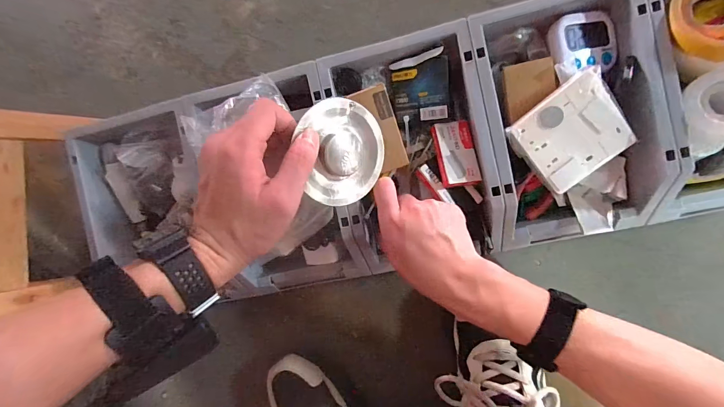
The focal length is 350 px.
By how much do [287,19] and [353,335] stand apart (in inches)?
17.56

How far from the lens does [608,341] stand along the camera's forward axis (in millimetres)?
269

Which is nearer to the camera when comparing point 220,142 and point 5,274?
point 220,142

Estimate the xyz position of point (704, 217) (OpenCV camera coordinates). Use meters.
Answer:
(0.406, 0.017, 0.418)

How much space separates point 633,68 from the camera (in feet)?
1.09

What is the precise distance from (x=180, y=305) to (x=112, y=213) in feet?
0.97

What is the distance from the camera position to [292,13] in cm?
48.4

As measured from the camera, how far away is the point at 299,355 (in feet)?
1.59

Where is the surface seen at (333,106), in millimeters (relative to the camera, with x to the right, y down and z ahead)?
(-22, -78, 281)

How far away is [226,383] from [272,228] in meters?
0.39

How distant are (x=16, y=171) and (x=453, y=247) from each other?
497 millimetres

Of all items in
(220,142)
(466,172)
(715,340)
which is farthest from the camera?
(715,340)

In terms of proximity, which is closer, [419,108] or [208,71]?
[419,108]

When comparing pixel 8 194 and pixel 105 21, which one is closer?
pixel 8 194

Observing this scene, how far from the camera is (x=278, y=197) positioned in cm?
23.7

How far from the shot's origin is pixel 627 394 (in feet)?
0.86

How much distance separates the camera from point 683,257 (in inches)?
16.83

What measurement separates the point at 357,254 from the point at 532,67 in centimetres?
26.6

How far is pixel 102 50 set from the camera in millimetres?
519

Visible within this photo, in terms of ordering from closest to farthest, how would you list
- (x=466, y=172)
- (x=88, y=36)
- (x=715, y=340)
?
1. (x=466, y=172)
2. (x=715, y=340)
3. (x=88, y=36)

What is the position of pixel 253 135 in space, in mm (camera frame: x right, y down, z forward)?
(-73, -46, 238)

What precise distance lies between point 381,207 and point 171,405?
454 millimetres

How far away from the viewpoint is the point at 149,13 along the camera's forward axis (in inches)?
20.07
